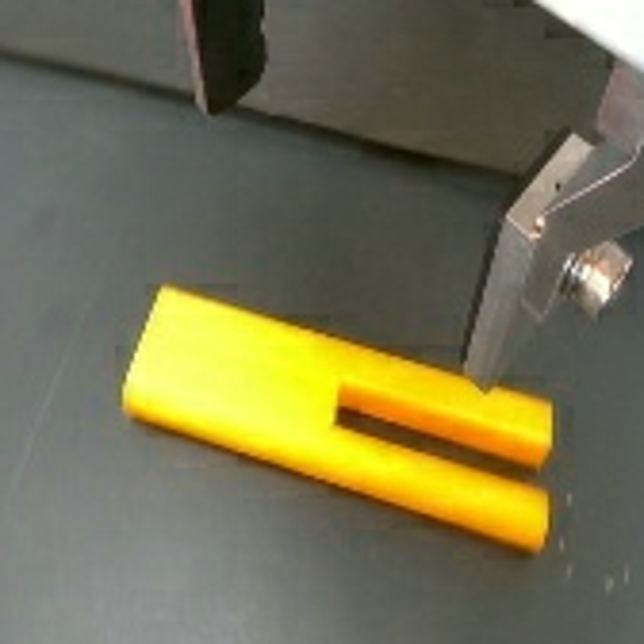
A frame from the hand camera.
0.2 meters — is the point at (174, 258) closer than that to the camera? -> No
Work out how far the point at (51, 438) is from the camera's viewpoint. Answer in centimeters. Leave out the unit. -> 22.1
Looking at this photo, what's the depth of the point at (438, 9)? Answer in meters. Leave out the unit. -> 0.266
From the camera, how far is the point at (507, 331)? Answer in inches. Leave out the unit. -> 5.0
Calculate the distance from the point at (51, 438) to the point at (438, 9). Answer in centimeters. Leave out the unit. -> 21.1
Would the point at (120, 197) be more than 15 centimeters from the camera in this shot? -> Yes
